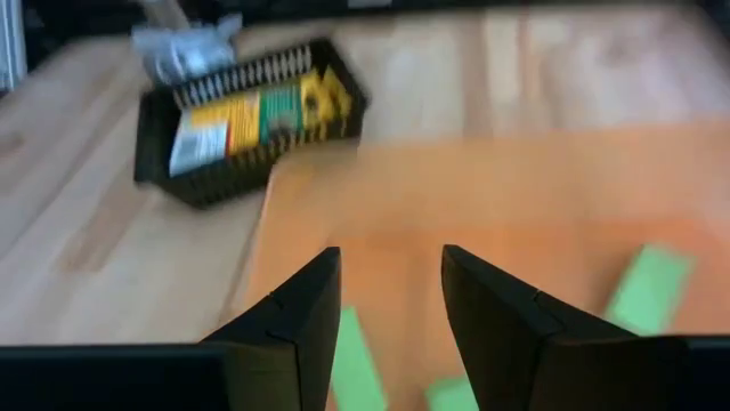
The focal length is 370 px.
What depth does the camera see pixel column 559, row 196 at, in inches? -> About 9.5 in.
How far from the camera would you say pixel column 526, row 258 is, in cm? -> About 21.7 cm from the camera.
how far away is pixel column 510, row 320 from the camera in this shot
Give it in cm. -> That's 7.2 cm.
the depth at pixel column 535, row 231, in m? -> Roughly 0.227 m from the viewpoint.
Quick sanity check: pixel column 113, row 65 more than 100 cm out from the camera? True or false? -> false
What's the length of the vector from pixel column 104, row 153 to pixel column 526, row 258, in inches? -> 14.1 in
